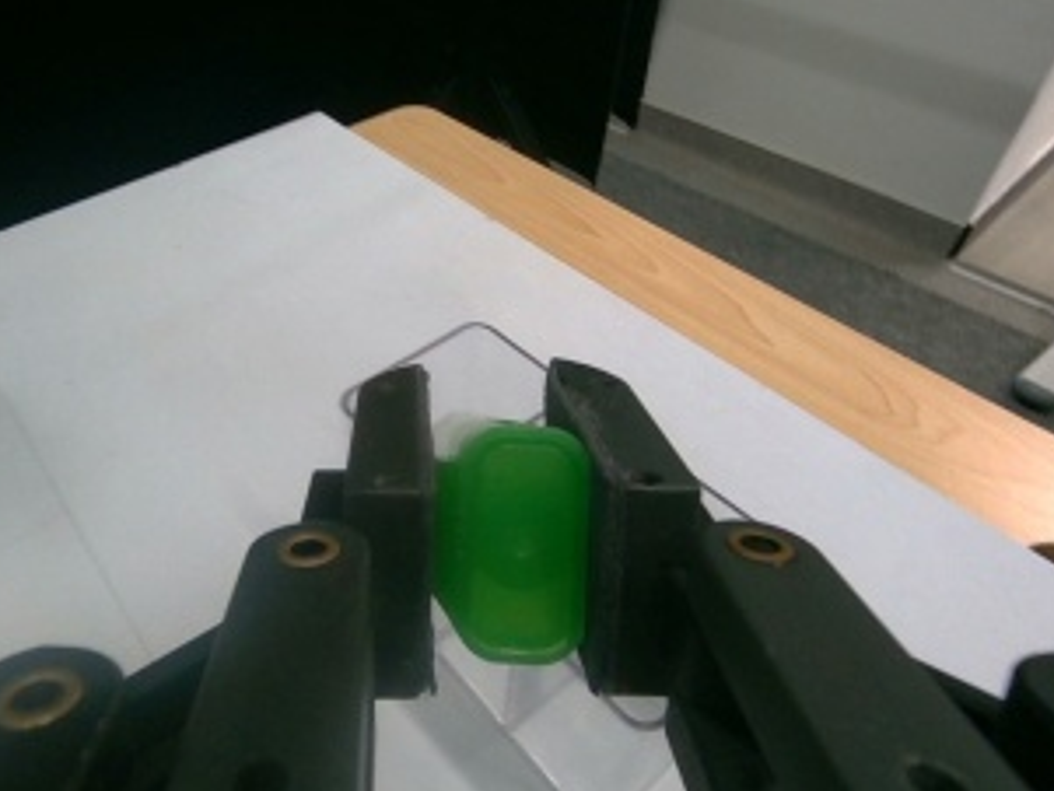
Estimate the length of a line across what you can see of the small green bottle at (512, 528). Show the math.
True size: about 2.8 cm
Opposite edges: (506, 663), (517, 422)
Size in the image = sqrt((517 - 506)^2 + (663 - 422)^2) = 241 px
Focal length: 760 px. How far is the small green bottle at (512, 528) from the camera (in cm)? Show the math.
Depth = focal length * true size / size in the image = 760 * 2.8 / 241 = 8.8 cm
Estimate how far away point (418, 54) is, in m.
1.18
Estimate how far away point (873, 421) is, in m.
0.38
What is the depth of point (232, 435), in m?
0.37
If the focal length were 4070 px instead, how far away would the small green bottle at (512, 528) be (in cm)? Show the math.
Depth = focal length * true size / size in the image = 4070 * 2.8 / 241 = 47.3 cm
